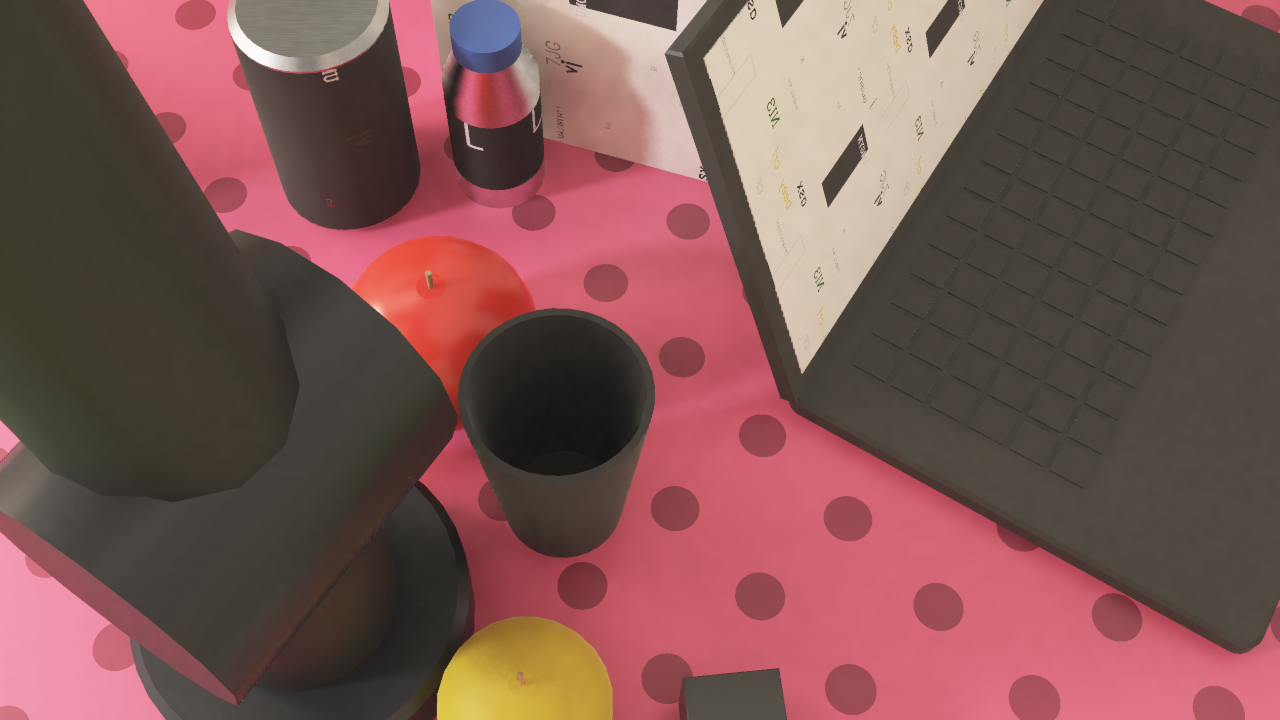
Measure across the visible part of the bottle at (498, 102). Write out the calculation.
True size ~ 4.2 cm
Endpoints: (445, 107), (540, 99)
Size in the image = sqrt((540 - 445)**2 + (107 - 99)**2) = 95 px
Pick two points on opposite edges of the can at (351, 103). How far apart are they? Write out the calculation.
True size ~ 6.3 cm
Endpoints: (260, 121), (406, 93)
Size in the image = sqrt((406 - 260)**2 + (121 - 93)**2) = 149 px
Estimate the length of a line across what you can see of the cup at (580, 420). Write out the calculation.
True size ~ 6.9 cm
Endpoints: (482, 467), (654, 386)
Size in the image = sqrt((654 - 482)**2 + (467 - 386)**2) = 190 px
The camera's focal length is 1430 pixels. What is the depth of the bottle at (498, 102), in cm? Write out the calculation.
Depth = focal length * true size / size in the image = 1430 * 4.2 / 95 = 63.2 cm
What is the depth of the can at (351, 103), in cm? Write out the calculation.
Depth = focal length * true size / size in the image = 1430 * 6.3 / 149 = 60.5 cm
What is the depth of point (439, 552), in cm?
56.3
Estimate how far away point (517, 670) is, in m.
0.514
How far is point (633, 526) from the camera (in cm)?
60.7
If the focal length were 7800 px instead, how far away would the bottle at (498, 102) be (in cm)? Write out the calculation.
Depth = focal length * true size / size in the image = 7800 * 4.2 / 95 = 344.8 cm
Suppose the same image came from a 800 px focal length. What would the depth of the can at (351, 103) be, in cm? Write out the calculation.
Depth = focal length * true size / size in the image = 800 * 6.3 / 149 = 33.8 cm
